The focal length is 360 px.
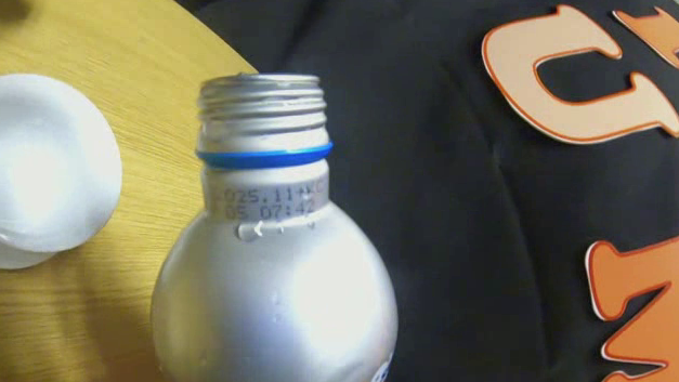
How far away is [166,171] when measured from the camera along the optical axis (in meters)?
0.260

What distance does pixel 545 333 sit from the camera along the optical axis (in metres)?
0.323

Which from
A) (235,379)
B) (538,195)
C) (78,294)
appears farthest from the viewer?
(538,195)

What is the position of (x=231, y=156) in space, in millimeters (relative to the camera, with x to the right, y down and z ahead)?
(-21, -8, 67)

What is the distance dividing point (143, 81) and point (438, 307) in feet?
1.376

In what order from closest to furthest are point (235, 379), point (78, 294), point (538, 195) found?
point (235, 379), point (78, 294), point (538, 195)

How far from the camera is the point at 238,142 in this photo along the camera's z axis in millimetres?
66

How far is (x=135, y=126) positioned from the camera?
244 mm

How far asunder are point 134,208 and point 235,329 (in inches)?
7.79

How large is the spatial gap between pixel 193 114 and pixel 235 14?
269 millimetres

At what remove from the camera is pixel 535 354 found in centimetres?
31.9

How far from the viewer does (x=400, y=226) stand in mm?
422

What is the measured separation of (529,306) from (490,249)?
0.091 meters

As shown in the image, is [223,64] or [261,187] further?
[223,64]

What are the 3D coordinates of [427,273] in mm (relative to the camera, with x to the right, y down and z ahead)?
(108, 108, 397)

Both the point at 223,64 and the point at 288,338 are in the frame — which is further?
the point at 223,64

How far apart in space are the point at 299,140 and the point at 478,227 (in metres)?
0.366

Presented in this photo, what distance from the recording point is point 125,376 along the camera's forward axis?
14.4cm

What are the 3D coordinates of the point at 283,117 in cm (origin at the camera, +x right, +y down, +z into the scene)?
(-1.1, -1.7, 6.8)

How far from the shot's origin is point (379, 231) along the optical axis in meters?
0.432

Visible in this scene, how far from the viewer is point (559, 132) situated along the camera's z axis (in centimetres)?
37.2

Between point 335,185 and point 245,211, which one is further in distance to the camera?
point 335,185

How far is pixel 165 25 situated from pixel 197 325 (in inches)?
17.08
